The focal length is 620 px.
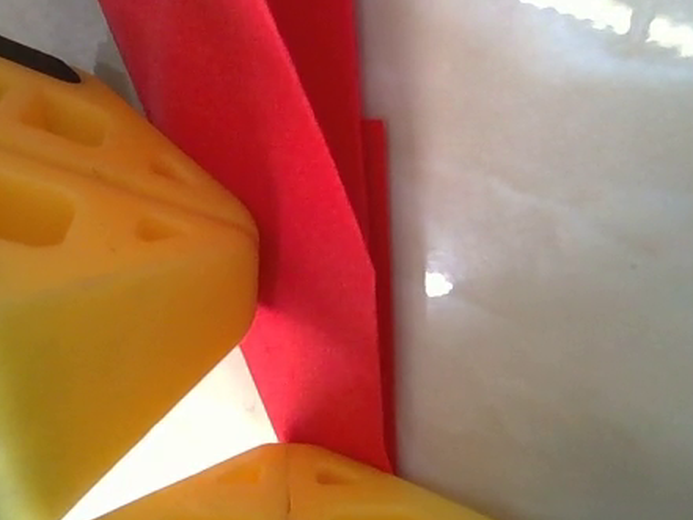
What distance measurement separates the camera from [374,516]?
71 millimetres

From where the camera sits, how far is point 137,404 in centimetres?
6.6

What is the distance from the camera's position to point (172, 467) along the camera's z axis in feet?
0.389

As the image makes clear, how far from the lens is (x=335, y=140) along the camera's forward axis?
68mm

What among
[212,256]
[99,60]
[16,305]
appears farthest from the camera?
[99,60]

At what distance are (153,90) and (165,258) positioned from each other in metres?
0.030

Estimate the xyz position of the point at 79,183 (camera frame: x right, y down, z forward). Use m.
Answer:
(-0.029, -0.008, 0.064)

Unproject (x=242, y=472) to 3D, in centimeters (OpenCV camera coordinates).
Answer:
(-1.4, 2.8, 8.0)

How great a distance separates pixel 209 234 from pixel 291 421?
3.4 centimetres

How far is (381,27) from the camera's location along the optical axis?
0.217 feet

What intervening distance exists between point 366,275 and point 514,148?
2.2cm

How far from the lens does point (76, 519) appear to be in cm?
15.6

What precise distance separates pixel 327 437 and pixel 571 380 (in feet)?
0.115

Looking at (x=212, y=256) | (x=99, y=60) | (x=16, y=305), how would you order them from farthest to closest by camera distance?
(x=99, y=60) → (x=212, y=256) → (x=16, y=305)

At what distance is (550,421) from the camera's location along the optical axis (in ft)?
0.222

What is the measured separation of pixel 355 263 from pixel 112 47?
5.6cm

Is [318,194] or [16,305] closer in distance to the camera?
[16,305]

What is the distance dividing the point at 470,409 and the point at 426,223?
2.2 cm

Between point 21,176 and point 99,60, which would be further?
point 99,60

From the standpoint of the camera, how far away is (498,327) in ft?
0.223

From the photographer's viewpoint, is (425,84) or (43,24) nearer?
(425,84)

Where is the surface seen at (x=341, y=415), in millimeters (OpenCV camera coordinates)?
(-1, 21, 83)

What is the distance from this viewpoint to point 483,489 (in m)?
0.075
